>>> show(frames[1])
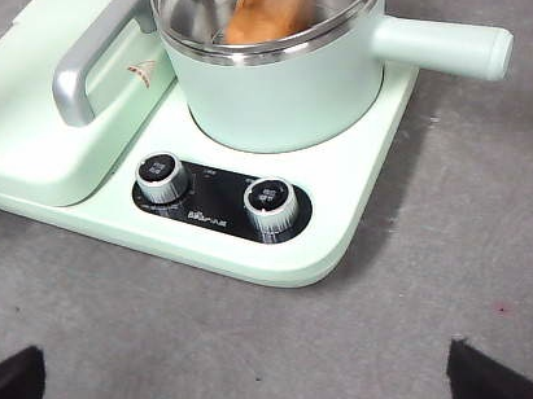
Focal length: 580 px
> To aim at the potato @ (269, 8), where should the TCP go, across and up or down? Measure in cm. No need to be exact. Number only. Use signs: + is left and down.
[-2, -6]
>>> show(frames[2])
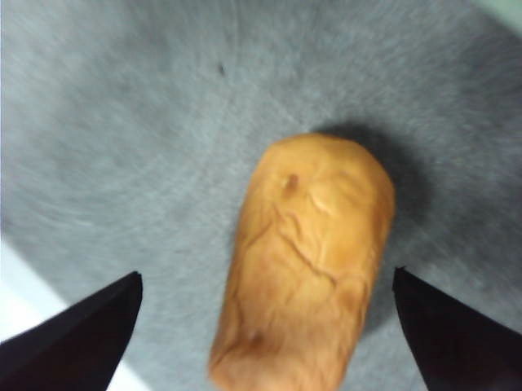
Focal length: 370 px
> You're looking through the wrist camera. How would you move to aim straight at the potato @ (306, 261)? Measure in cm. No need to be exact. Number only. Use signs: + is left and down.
[-1, -2]
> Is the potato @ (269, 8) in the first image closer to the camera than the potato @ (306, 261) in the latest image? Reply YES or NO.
NO
